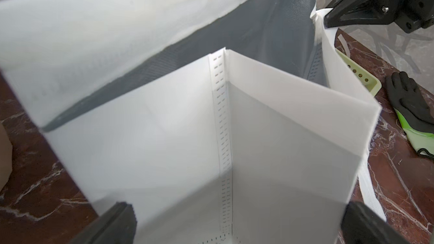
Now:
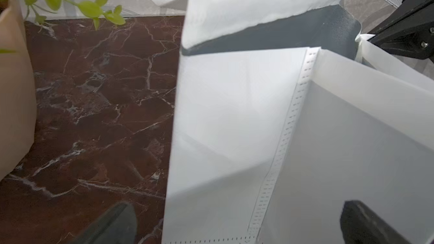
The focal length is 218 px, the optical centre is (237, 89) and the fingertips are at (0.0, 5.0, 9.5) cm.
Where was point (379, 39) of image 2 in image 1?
[337, 12]
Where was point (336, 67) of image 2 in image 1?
[241, 67]
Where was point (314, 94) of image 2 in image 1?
[234, 94]
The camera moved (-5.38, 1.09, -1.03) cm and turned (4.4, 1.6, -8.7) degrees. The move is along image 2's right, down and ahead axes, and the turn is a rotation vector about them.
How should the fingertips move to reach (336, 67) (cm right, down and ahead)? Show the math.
In image 1: (241, 67)
Lens distortion: small
Without the rotation = (241, 67) rotated by (-4.4, -1.6, 8.7) degrees = (237, 84)
Shift in x = 237 − 336 = -99 px
Pixels from centre = 237 − 237 = 0 px
Depth = (focal length × move right − pixels from centre × move ahead) / shift = (218 × (-5.38) − 0 × (-1.03)) / (-99) = (-1172.84 − 0) / (-99) = -1172.84 / (-99) = 11.8 cm
Right of the camera = (x − centre x) × depth / focal length = (336 − 237) × 11.8 / 218 = 5.4 cm
Down from the camera = (y − centre y) × depth / focal length = (67 − 89) × 11.8 / 218 = -1.2 cm
Offset = (right, down, depth) − fingertips = (5.4, -1.2, 11.8) − (0.0, 5.0, 9.5) = (5.4, -6.2, 2.3) cm
Is that point where the fingertips would close? no
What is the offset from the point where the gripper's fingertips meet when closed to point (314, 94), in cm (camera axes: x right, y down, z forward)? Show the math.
In image 1: (234, 94)
Lens distortion: small
Without the rotation = (234, 94) rotated by (-4.4, -1.6, 8.7) degrees = (226, 110)
Shift in x = 226 − 314 = -88 px
Pixels from centre = 226 − 237 = -11 px
Depth = (focal length × move right − pixels from centre × move ahead) / shift = (218 × (-5.38) − (-11) × (-1.03)) / (-88) = (-1172.84 − 11.33) / (-88) = -1184.17 / (-88) = 13.5 cm
Right of the camera = (x − centre x) × depth / focal length = (314 − 237) × 13.5 / 218 = 4.8 cm
Down from the camera = (y − centre y) × depth / focal length = (94 − 89) × 13.5 / 218 = 0.3 cm
Offset = (right, down, depth) − fingertips = (4.8, 0.3, 13.5) − (0.0, 5.0, 9.5) = (4.8, -4.7, 4.0) cm
Is that point where the fingertips would close? no
